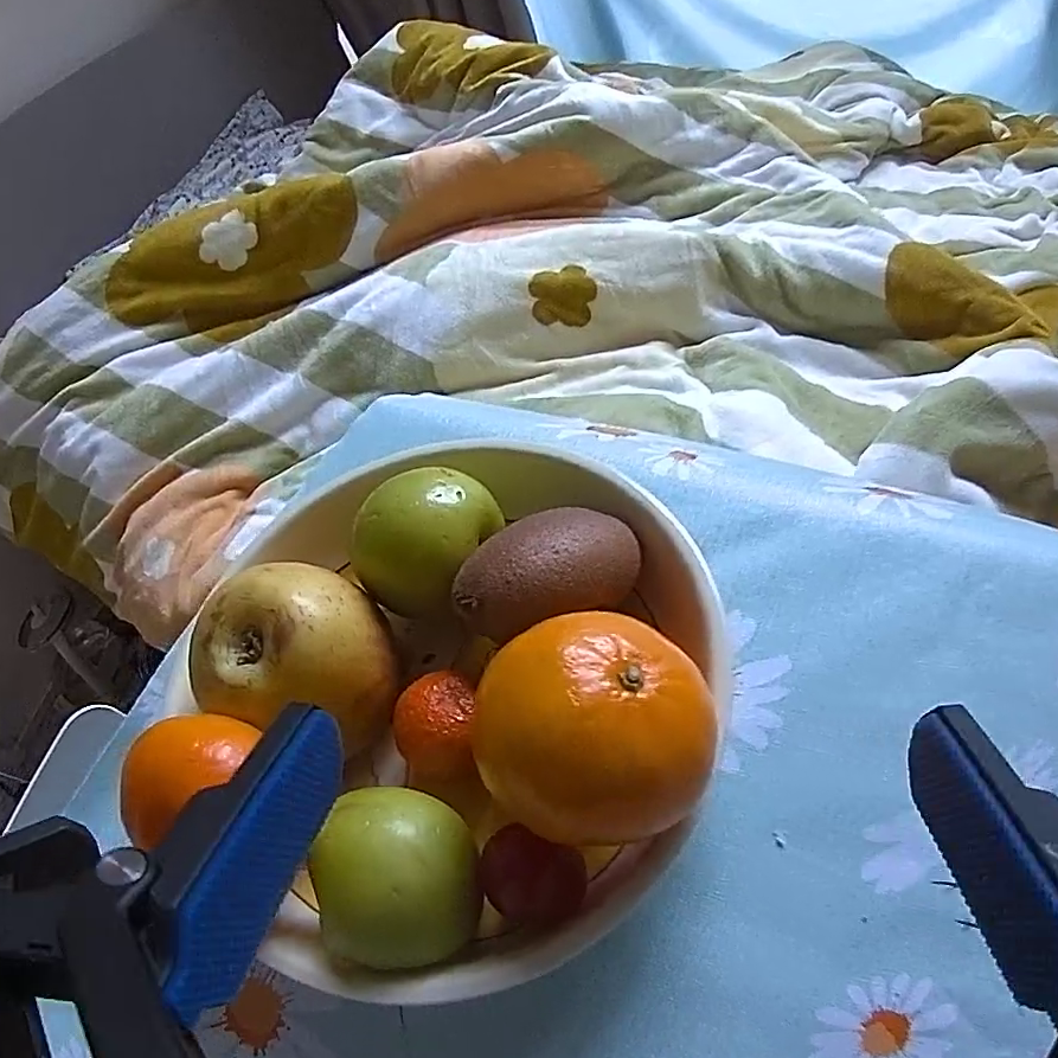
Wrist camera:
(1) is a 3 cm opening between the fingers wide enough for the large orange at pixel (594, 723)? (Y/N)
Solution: N
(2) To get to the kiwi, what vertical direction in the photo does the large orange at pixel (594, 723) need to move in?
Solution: up
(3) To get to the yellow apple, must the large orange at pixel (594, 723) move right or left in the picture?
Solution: left
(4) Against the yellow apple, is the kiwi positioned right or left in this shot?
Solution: right
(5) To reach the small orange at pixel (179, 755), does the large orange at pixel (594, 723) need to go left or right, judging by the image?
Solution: left
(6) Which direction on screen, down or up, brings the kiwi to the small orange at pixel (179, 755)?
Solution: down
